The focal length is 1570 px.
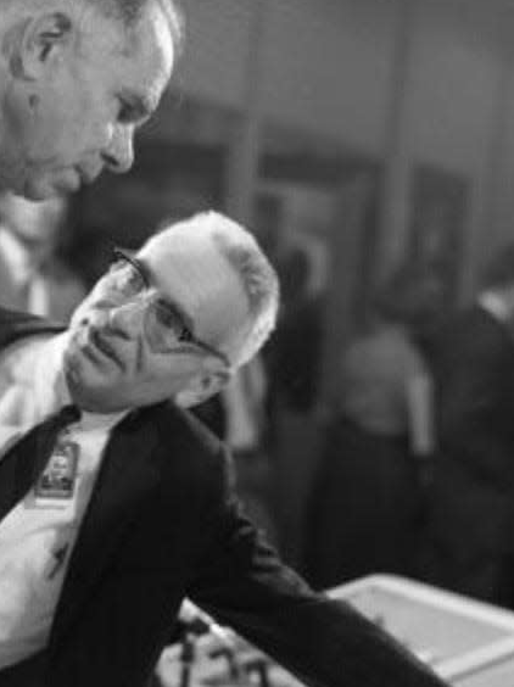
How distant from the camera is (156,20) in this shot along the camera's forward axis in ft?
4.20

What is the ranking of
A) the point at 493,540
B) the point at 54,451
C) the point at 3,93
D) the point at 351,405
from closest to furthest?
the point at 3,93
the point at 54,451
the point at 351,405
the point at 493,540

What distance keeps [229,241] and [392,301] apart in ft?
3.11

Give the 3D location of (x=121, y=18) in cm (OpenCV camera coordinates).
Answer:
(-11, -26, 125)

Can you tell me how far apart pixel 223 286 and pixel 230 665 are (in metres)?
0.81

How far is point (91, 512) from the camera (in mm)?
1556

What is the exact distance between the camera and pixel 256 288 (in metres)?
1.54

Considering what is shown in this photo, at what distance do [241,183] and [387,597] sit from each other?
77 cm

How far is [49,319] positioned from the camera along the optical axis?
154cm

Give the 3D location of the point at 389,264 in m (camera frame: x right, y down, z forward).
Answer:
(0.30, -0.18, 3.53)

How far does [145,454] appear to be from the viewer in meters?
1.57

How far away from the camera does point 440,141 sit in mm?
3781

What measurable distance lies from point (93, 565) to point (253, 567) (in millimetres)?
176

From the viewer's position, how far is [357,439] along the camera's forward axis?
82.8 inches

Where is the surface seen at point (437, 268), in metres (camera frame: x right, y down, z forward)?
(0.53, -0.22, 4.62)

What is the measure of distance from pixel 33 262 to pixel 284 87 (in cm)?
37

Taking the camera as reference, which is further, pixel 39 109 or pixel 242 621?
pixel 242 621

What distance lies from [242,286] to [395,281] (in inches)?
42.5

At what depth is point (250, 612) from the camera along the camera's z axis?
5.42 ft

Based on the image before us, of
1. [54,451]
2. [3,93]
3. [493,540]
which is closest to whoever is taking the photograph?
[3,93]

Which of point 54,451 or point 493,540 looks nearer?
point 54,451

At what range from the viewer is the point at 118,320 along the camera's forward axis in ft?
4.88

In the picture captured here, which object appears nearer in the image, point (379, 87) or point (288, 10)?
point (288, 10)
